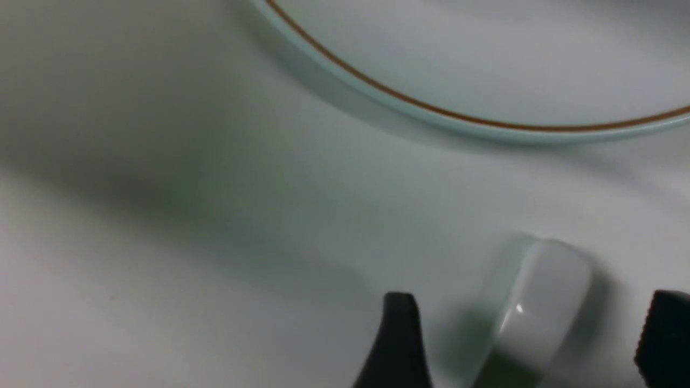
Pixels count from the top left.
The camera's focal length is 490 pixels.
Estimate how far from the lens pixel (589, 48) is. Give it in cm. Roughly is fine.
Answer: Roughly 12 cm.
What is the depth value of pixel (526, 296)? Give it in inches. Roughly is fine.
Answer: Maybe 5 in.
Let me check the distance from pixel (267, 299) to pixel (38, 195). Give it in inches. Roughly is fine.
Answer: Straight line: 3 in.
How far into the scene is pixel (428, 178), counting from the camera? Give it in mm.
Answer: Maybe 134 mm.
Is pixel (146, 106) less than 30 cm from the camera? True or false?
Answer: True.
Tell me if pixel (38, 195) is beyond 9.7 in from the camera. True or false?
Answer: False.
